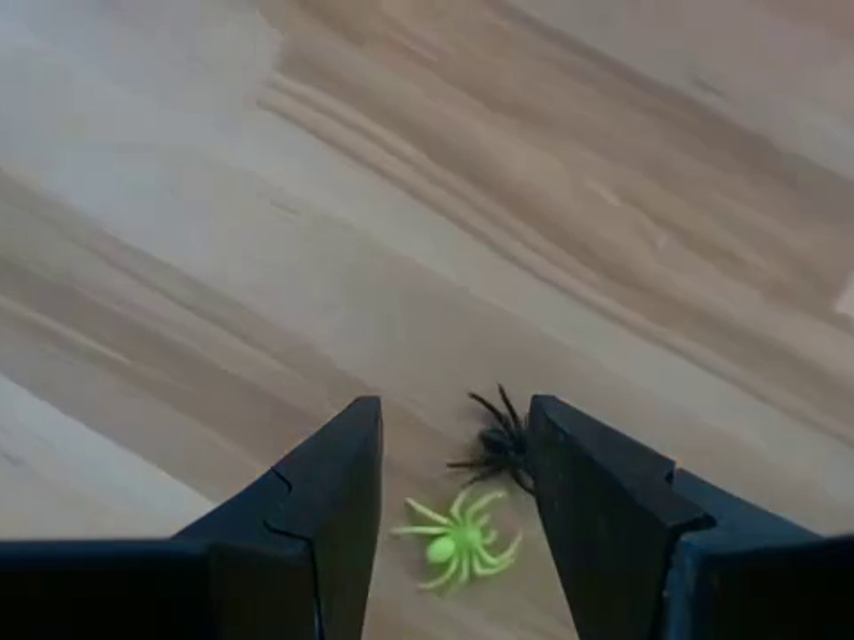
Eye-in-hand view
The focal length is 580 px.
Prompt: Does reaching the black spider at (500,443) mean moving the hand left or right?
Response: right

Prompt: remaining TCP advance to the black spider at (500,443)?
Response: 4 cm

